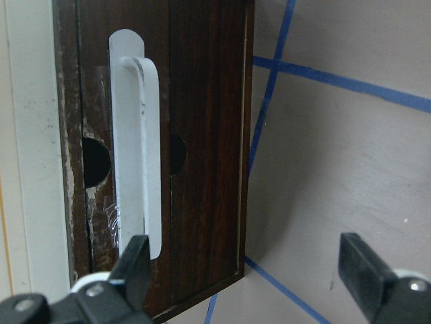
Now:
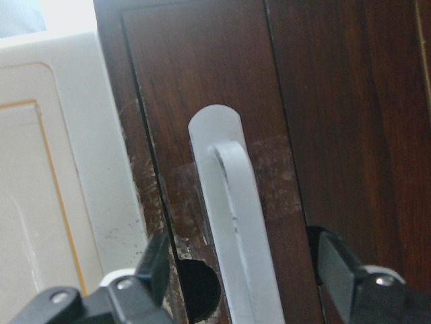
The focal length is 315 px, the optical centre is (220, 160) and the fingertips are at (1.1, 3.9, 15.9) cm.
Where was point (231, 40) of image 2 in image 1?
out of view
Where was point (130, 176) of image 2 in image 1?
[54, 62]
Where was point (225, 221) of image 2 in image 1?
[124, 115]
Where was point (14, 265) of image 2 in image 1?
out of view
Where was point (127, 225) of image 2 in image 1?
[44, 101]
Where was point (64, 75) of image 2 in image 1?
out of view
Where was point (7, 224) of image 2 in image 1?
out of view
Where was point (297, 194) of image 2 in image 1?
[168, 110]
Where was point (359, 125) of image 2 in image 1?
[207, 78]
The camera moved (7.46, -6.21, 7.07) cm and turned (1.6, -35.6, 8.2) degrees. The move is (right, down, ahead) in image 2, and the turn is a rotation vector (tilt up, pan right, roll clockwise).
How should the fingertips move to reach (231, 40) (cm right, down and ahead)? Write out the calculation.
Same point in image 1: out of view, so can't triangulate
Depth ≈ 17.4 cm
Right of the camera = (x - centre x) · depth / focal length = (231 - 220) · 17.4 / 315 = 0.6 cm
Down from the camera = (y - centre y) · depth / focal length = (40 - 160) · 17.4 / 315 = -6.6 cm
From the fingertips = (right, down, depth) - fingertips = (0.6, -6.6, 17.4) - (1.1, 3.9, 15.9) = (-0.5, -10.5, 1.5) cm
If I closed now, would that point be between the fingertips? no
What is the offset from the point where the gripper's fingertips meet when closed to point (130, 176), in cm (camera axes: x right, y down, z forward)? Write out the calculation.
Same point in image 1: (54, 62)
Lens distortion: small
With the camera's turn undone = (54, 62) rotated by (-1.6, 35.6, -8.2) degrees = (253, 91)
Shift in x = 253 - 130 = 123 px
Pixels from centre = 253 - 220 = 33 px
Depth = (focal length · move right - pixels from centre · move ahead) / shift = (315 · 7.46 - 33 · 7.07) / 123 = (2349.9 - 233.31) / 123 = 2116.59 / 123 = 17.2 cm
Right of the camera = (x - centre x) · depth / focal length = (130 - 220) · 17.2 / 315 = -4.9 cm
Down from the camera = (y - centre y) · depth / focal length = (176 - 160) · 17.2 / 315 = 0.9 cm
From the fingertips = (right, down, depth) - fingertips = (-4.9, 0.9, 17.2) - (1.1, 3.9, 15.9) = (-6.0, -3.0, 1.3) cm
If I closed now, would that point be between the fingertips? no
